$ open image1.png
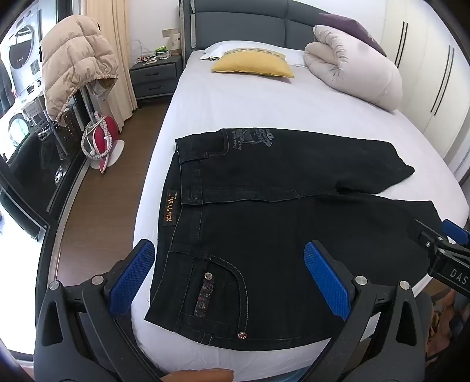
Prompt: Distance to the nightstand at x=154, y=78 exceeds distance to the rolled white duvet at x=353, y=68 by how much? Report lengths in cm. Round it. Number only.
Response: 69

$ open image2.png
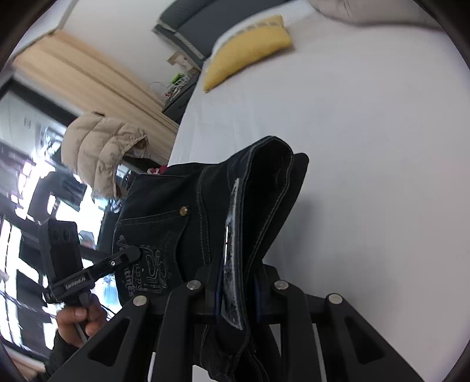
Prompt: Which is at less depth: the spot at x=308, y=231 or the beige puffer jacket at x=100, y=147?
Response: spot at x=308, y=231

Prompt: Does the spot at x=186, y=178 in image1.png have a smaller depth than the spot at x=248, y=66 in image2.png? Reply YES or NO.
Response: YES

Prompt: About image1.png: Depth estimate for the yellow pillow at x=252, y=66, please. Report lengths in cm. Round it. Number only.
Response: 83

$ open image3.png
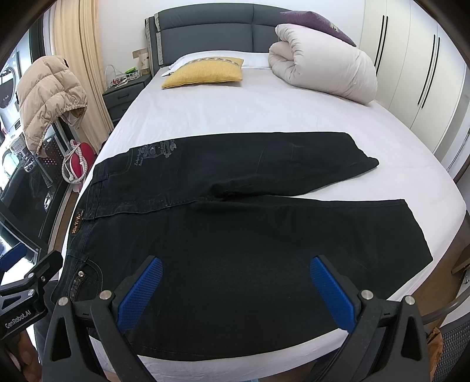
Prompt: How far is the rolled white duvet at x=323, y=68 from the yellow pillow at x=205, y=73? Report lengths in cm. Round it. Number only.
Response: 62

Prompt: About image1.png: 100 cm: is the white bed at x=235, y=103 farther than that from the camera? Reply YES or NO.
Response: NO

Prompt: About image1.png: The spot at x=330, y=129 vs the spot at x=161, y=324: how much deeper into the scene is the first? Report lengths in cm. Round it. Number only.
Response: 44

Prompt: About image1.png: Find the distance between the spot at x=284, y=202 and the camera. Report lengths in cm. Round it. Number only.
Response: 36

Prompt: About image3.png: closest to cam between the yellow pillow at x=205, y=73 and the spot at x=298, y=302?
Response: spot at x=298, y=302

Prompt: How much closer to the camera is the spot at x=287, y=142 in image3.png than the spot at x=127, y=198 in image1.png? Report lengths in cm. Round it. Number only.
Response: 59

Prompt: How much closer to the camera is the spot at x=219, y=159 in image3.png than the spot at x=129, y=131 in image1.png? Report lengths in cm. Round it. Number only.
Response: 103

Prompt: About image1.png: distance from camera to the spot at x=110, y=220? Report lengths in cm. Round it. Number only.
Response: 91

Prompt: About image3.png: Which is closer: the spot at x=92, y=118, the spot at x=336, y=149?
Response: spot at x=336, y=149

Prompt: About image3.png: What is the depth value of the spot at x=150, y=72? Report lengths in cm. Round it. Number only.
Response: 130

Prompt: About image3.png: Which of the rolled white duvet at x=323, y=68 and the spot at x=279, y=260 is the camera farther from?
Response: rolled white duvet at x=323, y=68

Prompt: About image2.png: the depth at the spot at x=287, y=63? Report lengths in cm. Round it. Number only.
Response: 40

